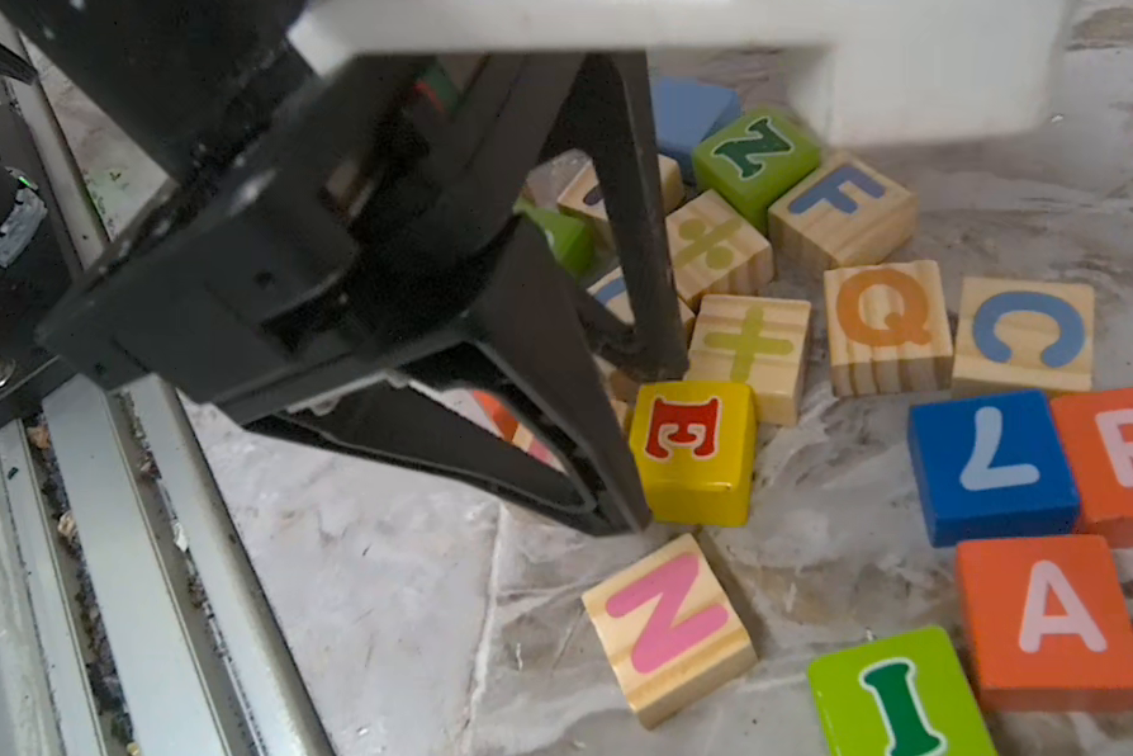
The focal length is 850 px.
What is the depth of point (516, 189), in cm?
12.1
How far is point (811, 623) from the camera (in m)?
0.197
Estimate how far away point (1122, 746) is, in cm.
16.9
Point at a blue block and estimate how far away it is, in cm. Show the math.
Pixel: (991, 467)
Edge pixels: (918, 480), (1066, 458)
Apparent span = √((1066 - 918)² + (480 - 458)²) = 150 px
Physical span ≈ 3.2 cm
Depth = focal length · physical span / apparent span = 850 · 3.2 / 150 = 18.1 cm
